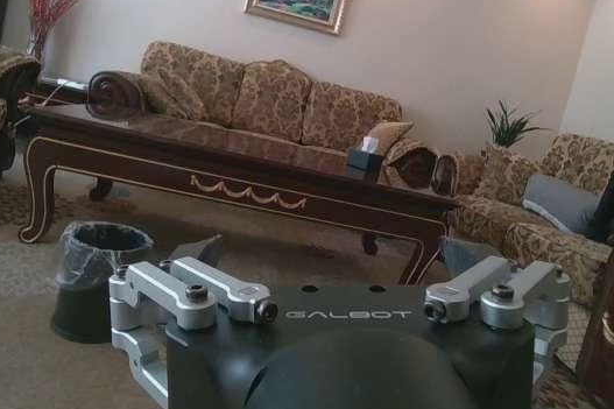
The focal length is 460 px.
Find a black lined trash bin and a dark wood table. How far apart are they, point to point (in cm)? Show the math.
Black lined trash bin: pixel (96, 279), depth ≈ 117.6 cm
Dark wood table: pixel (235, 174), depth ≈ 174.6 cm
Offset across the image ≈ 35.7 cm
Depth offset = 174.6 - 117.6 = 57.0 cm
Total distance = √(offset across the image² + depth offset²) = √(35.7² + 57.0²) = 67.3 cm
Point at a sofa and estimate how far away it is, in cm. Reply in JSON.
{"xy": [259, 107], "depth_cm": 344.0}
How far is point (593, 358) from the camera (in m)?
1.50
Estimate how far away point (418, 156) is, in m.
3.00
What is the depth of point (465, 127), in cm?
393.5
